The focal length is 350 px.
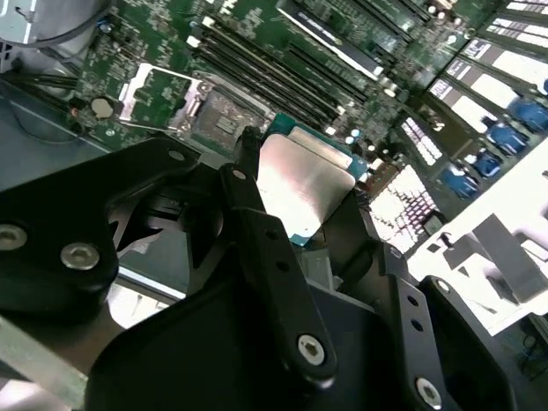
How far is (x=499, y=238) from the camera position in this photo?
14.84 inches

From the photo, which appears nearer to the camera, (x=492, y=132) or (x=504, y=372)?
(x=504, y=372)

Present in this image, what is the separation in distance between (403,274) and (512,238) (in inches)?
13.15

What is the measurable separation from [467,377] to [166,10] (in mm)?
332

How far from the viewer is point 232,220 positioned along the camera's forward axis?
9.1cm

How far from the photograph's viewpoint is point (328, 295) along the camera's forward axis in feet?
0.283

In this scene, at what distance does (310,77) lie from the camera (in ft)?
1.070

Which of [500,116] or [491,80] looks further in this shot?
[491,80]

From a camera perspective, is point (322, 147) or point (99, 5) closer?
point (322, 147)

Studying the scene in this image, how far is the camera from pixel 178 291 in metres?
0.279

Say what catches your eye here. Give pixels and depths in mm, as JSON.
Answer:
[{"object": "cpu", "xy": [302, 188], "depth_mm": 152}]

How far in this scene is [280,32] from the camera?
30.7cm

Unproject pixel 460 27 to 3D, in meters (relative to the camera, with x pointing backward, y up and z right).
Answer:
(-0.302, 0.155, 0.163)

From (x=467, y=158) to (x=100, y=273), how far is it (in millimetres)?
258

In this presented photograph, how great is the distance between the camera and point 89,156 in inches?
13.61

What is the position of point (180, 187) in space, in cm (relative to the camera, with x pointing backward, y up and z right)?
(-10.1, 0.5, -2.7)

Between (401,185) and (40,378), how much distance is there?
0.407 m

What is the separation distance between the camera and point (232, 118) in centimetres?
35.0
